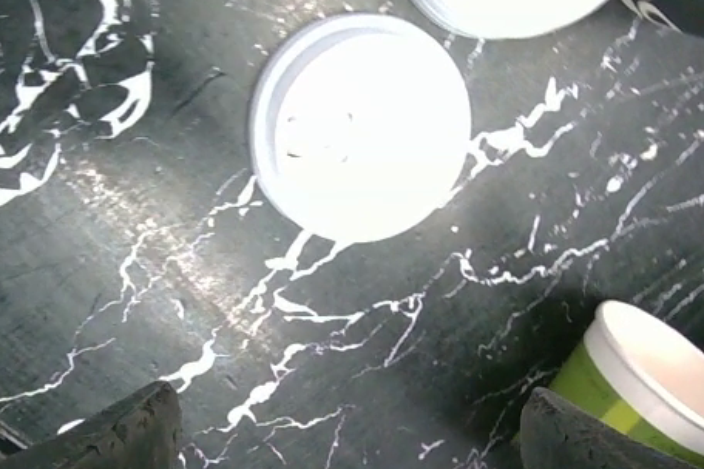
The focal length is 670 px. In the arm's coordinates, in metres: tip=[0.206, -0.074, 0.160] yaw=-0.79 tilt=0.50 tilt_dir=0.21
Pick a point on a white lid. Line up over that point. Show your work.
White lid: pixel (358, 124)
Spot straight below the gripper: (251, 212)
Offset right in the picture ≈ 0.042 m
Offset up in the picture ≈ 0.036 m
Picture right, in the arm's axes = (cos(yaw), sin(yaw)) = (cos(-0.79), sin(-0.79)) = (0.704, -0.710)
Picture up, in the arm's axes = (-sin(yaw), cos(yaw)) = (0.710, 0.704)
Move = offset right × picture right + offset up × picture up = 0.042 × (0.704, -0.710) + 0.036 × (0.710, 0.704) = (0.055, -0.004) m
Goal = tip + move = (0.206, -0.074) + (0.055, -0.004) = (0.261, -0.078) m
Distance to move = √(0.055² + (-0.004)²) = 0.055 m
Lined up already (within 0.02 m)? 0.055 ≥ 0.02, so no
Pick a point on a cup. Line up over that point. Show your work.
Cup: pixel (641, 378)
Spot straight below the gripper: (251, 212)
Offset right in the picture ≈ 0.146 m
Offset up in the picture ≈ -0.060 m
Picture right, in the arm's axes = (cos(yaw), sin(yaw)) = (cos(-0.79), sin(-0.79)) = (0.704, -0.710)
Picture up, in the arm's axes = (-sin(yaw), cos(yaw)) = (0.710, 0.704)
Move = offset right × picture right + offset up × picture up = 0.146 × (0.704, -0.710) + (-0.060) × (0.710, 0.704) = (0.060, -0.146) m
Goal = tip + move = (0.206, -0.074) + (0.060, -0.146) = (0.266, -0.220) m
Distance to move = √(0.060² + (-0.146)²) = 0.158 m
Lined up already (within 0.02 m)? 0.158 ≥ 0.02, so no
